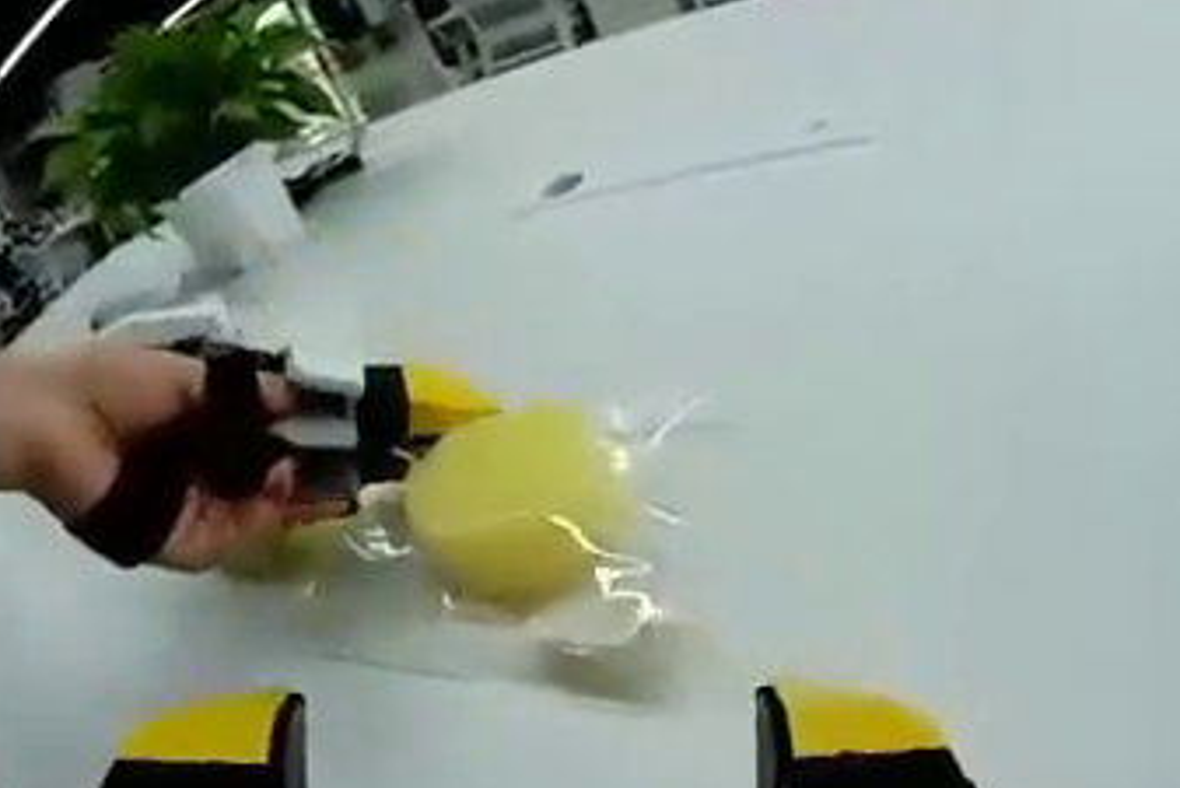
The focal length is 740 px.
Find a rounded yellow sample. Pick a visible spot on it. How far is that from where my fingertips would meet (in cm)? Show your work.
Where the fingertips would meet: pixel (590, 675), depth ≈ 12.8 cm
Rounded yellow sample: pixel (519, 499), depth ≈ 25.0 cm
Ahead = object depth − fingertip depth = 25.0 − 12.8 = 12.2 cm
Right of the fingertips ≈ -1.4 cm
Down from the fingertips ≈ -1.2 cm
Distance = √(ahead² + right² + down²) = √(12.2² + (-1.4)² + (-1.2)²) = 12.3 cm
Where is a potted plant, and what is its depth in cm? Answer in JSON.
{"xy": [187, 106], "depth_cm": 71.6}
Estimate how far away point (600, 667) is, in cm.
22.8
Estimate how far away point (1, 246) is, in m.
4.89
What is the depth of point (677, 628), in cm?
22.7
